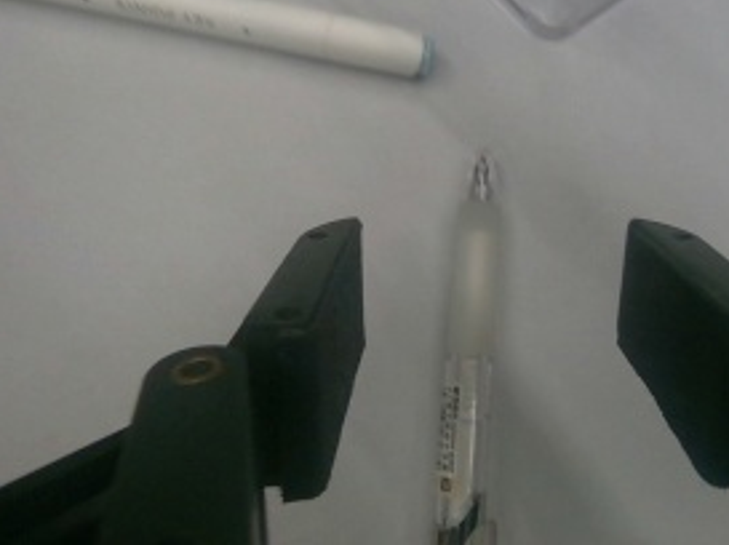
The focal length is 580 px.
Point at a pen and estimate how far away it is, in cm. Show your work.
Position in the image: (463, 484)
Endpoints: (447, 348), (492, 349)
Span in the image = √((492 - 447)² + (349 - 348)²) = 45 px
True span ≈ 1.1 cm
Distance from the camera = focal length × true span / span in the image = 580 × 1.1 / 45 = 14.2 cm
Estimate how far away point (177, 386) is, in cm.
6.2
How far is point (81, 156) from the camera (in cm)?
15.7
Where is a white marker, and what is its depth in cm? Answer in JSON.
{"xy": [303, 30], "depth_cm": 15.9}
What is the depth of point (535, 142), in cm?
16.3
